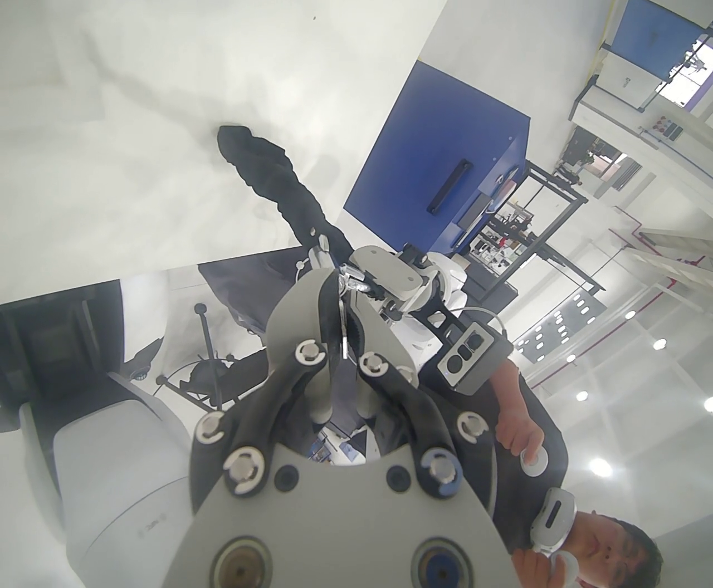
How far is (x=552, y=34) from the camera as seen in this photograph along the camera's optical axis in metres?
2.140

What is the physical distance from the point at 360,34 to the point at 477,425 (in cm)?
45.3

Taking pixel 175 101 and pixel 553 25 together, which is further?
pixel 553 25

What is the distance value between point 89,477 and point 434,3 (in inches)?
34.50

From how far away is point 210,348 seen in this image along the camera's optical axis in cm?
156.2

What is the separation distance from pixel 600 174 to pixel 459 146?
714.4cm

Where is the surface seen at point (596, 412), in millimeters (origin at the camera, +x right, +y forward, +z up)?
(4984, 4974, -2379)

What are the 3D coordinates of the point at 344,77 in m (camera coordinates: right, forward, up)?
(-0.003, 0.359, 0.301)

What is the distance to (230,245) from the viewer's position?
428 millimetres

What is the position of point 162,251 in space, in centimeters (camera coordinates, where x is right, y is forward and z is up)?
(-24.5, 34.7, 5.6)

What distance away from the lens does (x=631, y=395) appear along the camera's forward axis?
4.554 meters

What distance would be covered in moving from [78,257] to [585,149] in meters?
7.844

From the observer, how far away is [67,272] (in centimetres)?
27.4

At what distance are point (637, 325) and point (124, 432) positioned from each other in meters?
8.017

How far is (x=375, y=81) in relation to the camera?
0.404 meters

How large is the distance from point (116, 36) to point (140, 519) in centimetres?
54.7

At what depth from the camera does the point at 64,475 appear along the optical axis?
35.3cm

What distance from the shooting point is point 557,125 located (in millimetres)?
4750

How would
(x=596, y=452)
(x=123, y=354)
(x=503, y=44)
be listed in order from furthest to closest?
(x=596, y=452) → (x=503, y=44) → (x=123, y=354)

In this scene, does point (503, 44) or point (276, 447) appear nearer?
point (276, 447)

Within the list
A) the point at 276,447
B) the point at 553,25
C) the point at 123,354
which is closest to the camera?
the point at 276,447

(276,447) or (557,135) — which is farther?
(557,135)

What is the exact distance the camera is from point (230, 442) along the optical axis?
69mm
